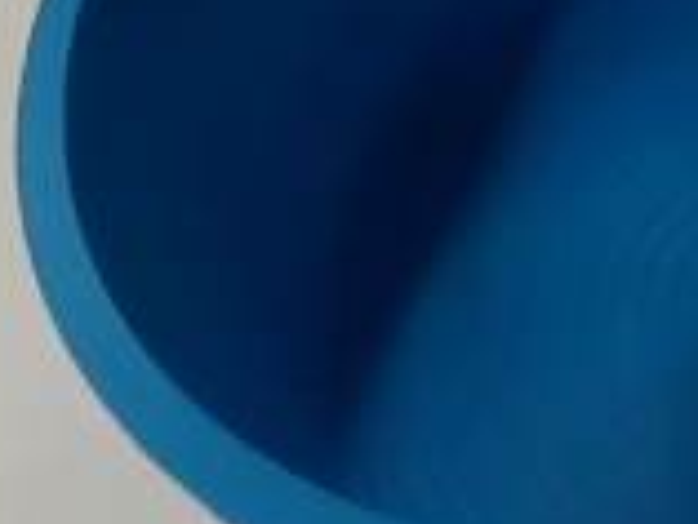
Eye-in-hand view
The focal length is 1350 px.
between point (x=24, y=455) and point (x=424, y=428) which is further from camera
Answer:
Point (x=24, y=455) is the more distant one.
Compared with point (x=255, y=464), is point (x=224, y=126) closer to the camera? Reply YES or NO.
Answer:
NO
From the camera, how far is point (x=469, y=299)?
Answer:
Its depth is about 23.3 centimetres.
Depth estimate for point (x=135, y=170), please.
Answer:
Roughly 17.2 centimetres.
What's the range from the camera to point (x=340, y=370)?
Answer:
It's 22.5 centimetres away.
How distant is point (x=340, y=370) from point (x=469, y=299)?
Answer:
~2.6 centimetres
